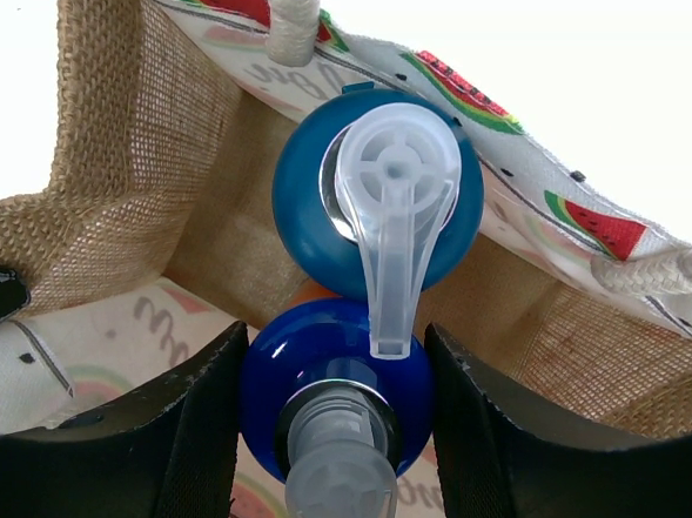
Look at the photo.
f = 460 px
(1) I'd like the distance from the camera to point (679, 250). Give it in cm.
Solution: It's about 10.5 centimetres away.
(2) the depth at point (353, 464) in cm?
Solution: About 8.0 centimetres.
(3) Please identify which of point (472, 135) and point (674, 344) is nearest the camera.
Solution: Point (472, 135), I think.
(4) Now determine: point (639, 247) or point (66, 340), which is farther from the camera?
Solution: That would be point (66, 340).
